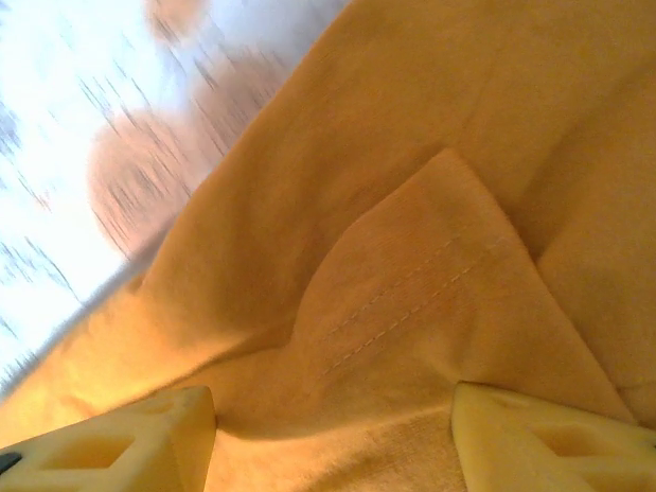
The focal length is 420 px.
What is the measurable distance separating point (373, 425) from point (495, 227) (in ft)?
0.170

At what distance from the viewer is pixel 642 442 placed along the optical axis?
0.064m

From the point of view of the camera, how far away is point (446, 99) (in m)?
0.090

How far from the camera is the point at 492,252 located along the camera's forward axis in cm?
8.7

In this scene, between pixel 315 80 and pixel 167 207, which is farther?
pixel 167 207

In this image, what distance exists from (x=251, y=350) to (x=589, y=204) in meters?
0.086

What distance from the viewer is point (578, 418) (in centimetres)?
7.2

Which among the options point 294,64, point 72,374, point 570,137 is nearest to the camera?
point 570,137

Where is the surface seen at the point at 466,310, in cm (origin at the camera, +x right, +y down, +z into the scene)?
(3.0, 1.4, 8.8)

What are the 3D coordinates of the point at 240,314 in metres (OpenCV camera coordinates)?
(-0.023, 0.018, 0.108)

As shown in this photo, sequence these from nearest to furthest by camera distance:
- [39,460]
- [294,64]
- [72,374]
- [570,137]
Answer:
[39,460] < [570,137] < [294,64] < [72,374]

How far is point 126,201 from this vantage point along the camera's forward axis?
0.129 meters

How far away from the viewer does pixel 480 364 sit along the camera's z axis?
87 millimetres

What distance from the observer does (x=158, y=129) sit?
12.1cm

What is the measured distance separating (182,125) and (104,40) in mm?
39

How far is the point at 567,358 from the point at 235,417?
0.078 metres

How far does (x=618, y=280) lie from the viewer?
8.0 centimetres

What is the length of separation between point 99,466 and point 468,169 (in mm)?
91

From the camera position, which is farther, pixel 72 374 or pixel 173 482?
pixel 72 374

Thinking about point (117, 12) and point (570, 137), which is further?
point (117, 12)

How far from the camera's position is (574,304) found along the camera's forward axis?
0.083 metres

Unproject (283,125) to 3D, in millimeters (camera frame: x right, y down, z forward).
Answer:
(-11, -29, 99)

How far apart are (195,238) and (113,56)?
0.214 feet
